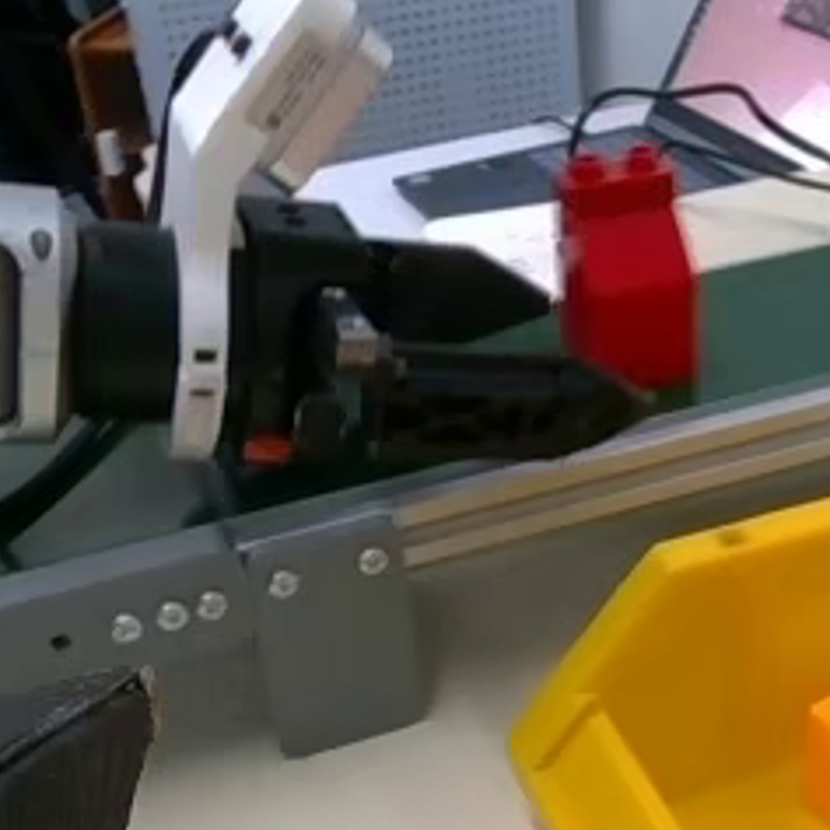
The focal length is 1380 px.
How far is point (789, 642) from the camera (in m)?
0.329
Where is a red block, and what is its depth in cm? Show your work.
Pixel: (625, 264)
Edge pixels: (562, 266), (691, 266)
Apparent span = 691 - 562 = 129 px
Real span: about 3.5 cm
Distance from the camera = focal length * real span / apparent span = 1380 * 3.5 / 129 = 37.4 cm
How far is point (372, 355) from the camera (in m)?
0.313
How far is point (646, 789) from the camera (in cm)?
29.3
